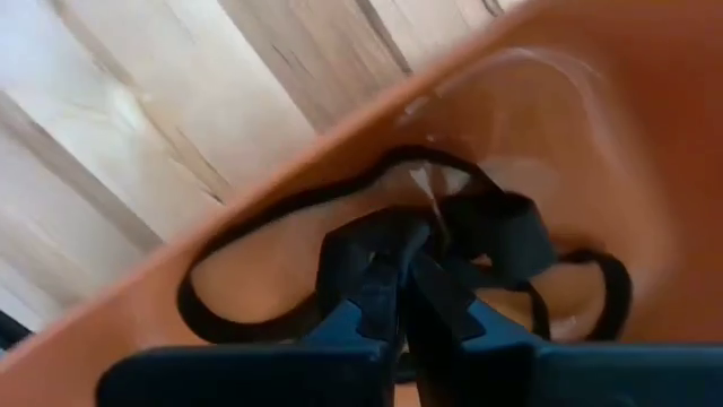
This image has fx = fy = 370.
Any idea how far point x=244, y=156 is from the orange basket at x=566, y=137? (Unit: cm) Answer in JSON.
Answer:
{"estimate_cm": 13.0}
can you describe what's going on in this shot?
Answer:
the camera is looking down into a glossy orange container with a black strap or band coiled up inside it. dark gripper fingers reach in from the bottom edge, close to the black item. light wooden planks show outside the container at the upper left.
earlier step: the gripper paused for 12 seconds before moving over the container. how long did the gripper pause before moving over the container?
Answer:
it paused for 12 seconds.
How far does point x=115, y=102 lie from the point of view of this shot? (Unit: cm) Answer in JSON.
Answer:
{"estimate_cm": 14.0}
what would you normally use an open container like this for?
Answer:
it's normally used for holding or storing things.
Depth estimate for point x=50, y=107, please. (Unit: cm) Answer in JSON.
Answer:
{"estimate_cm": 14.0}
From this vantage point, how far off is the orange basket at x=566, y=137? (Unit: cm) Answer in JSON.
Answer:
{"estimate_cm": 14.6}
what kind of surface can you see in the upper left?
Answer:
it's a light wood surface made of planks with some darker grain.
